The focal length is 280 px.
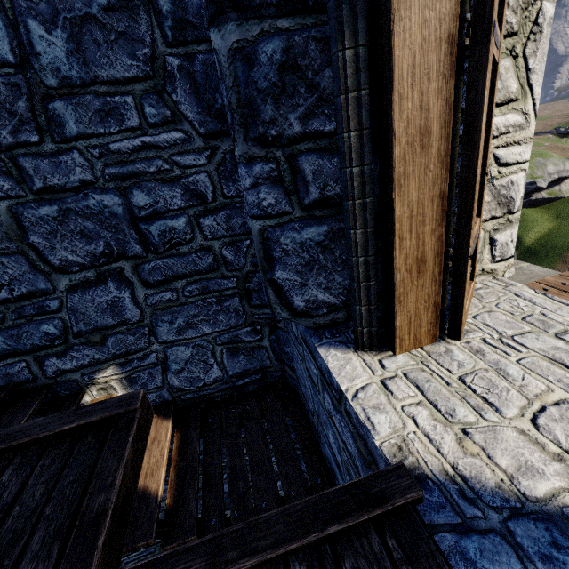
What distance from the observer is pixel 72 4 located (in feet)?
8.34

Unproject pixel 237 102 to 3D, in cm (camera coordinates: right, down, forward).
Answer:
(-29, -114, 178)

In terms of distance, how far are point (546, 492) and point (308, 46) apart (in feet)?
8.30

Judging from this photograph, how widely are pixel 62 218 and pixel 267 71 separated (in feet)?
9.04

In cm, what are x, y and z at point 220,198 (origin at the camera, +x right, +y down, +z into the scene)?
(-76, -103, 342)

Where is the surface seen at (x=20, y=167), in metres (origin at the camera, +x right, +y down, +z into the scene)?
(-2.65, -1.18, 2.86)

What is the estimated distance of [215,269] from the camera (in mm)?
3713

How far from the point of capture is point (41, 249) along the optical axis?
3156mm

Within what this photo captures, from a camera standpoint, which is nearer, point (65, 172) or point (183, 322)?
point (65, 172)

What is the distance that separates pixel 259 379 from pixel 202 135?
11.4 feet

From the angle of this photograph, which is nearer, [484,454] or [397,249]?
[484,454]

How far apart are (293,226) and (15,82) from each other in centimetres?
298

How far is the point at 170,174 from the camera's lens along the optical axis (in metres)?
3.20

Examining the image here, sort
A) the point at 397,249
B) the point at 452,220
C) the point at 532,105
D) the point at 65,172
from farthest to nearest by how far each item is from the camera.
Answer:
the point at 65,172 > the point at 532,105 > the point at 452,220 > the point at 397,249

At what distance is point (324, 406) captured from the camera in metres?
2.61

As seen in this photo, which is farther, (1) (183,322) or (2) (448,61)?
(1) (183,322)

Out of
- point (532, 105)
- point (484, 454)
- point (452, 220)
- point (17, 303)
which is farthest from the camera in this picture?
point (17, 303)

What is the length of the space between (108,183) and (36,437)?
2.46 meters

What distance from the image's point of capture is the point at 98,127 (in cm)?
289

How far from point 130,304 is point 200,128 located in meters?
2.27

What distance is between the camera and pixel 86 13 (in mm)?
2582

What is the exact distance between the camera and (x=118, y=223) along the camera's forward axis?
325 centimetres

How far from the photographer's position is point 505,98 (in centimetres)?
213
